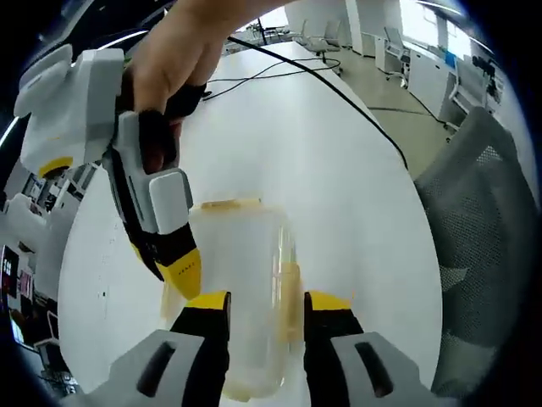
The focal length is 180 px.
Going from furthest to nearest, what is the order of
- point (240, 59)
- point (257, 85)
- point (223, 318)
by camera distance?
point (240, 59) > point (257, 85) > point (223, 318)

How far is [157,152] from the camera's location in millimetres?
79

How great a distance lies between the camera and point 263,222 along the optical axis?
23.0cm

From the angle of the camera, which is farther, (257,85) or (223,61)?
(223,61)

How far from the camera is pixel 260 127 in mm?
338

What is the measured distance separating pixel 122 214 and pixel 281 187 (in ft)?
0.655

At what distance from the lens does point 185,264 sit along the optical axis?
10.2 cm

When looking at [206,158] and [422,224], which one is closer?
[422,224]

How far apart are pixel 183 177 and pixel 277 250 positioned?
0.146 meters

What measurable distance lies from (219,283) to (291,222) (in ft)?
0.385

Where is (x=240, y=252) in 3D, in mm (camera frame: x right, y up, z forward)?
(-35, -52, 217)

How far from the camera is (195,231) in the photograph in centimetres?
24.8

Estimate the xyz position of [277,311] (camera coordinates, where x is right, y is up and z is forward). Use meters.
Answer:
(0.009, -0.110, 0.172)

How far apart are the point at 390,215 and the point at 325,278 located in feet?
0.385

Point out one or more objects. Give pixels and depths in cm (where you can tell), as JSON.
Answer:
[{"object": "white table", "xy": [339, 170], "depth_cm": 24.4}, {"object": "cable", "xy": [339, 93]}, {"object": "mesh chair", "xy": [482, 220]}, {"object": "container", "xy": [241, 292], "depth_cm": 19.1}, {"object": "yellow latch", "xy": [290, 298], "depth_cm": 17.6}]

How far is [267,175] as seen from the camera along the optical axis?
26.9 cm

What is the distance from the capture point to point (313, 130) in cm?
30.0

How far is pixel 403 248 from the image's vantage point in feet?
0.550
